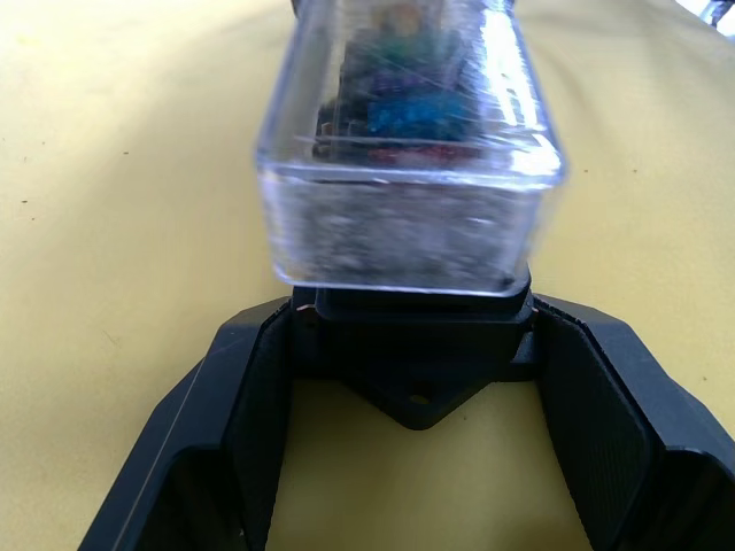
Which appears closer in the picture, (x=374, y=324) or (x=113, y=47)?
(x=374, y=324)

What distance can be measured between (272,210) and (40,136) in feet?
0.45

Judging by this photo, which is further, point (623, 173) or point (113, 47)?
point (113, 47)

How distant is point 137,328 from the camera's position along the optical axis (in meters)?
0.10

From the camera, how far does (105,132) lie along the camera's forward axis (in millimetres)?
153

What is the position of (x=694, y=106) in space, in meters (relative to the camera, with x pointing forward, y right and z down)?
(0.170, 0.125, -0.063)

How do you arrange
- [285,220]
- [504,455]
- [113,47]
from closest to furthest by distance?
[285,220] → [504,455] → [113,47]

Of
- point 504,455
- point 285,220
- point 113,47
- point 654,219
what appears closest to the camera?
point 285,220

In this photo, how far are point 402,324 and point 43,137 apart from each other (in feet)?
0.48

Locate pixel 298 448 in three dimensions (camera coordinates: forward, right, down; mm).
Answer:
(86, -13, 34)

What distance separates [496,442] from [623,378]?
1.26 inches

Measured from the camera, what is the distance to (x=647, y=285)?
11.0 centimetres

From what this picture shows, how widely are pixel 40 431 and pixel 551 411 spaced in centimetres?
9.6

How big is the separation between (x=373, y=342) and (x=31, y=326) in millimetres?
79

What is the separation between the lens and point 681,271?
0.11 m

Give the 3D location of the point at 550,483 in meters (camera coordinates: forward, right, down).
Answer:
(0.082, 0.034, 0.039)

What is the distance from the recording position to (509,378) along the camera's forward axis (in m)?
0.09

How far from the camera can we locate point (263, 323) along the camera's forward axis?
76mm

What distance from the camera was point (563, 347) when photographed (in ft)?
0.26

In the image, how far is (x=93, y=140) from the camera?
15.0 cm

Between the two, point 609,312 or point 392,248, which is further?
point 609,312

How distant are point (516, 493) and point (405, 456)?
0.068ft

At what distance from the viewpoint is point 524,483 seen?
8.2 cm
